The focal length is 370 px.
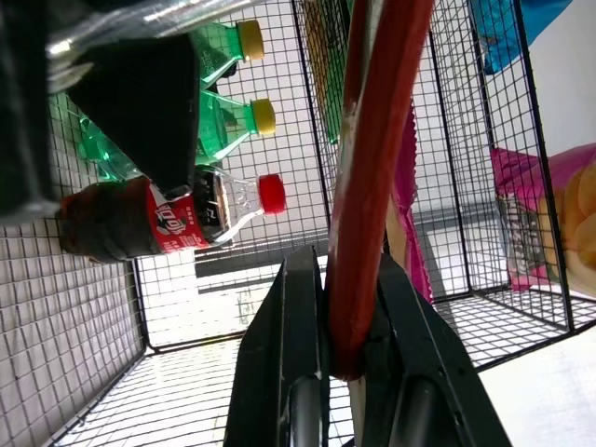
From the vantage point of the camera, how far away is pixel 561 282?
0.922 ft

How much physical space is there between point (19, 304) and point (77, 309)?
6.3cm

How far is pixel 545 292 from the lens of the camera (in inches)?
12.26

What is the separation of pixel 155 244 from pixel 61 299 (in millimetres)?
73

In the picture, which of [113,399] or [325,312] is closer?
[325,312]

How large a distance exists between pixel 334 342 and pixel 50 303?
0.234 metres

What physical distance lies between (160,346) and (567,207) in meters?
0.394

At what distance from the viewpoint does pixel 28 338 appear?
20.4 cm

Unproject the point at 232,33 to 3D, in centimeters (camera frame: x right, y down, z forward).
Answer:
(-5.4, -16.5, 32.3)

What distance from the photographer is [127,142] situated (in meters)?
0.115

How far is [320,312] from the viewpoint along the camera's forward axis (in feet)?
0.231

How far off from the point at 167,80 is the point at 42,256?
18.4 cm

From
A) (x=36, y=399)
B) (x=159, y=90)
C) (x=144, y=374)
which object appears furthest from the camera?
(x=144, y=374)

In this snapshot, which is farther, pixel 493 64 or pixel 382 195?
pixel 493 64

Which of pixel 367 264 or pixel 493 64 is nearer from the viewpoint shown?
pixel 367 264

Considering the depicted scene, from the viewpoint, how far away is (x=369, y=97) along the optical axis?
5.6 cm

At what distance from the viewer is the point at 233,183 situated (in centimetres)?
27.1

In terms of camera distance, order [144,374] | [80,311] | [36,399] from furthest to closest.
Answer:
[144,374] > [80,311] > [36,399]

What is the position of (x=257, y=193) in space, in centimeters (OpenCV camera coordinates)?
(-2.7, -2.0, 27.1)

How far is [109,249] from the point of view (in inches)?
9.76

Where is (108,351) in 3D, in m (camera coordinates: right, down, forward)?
(-0.149, 0.106, 0.290)

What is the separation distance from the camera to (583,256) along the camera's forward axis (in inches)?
10.20

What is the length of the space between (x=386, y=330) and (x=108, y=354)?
11.45 inches
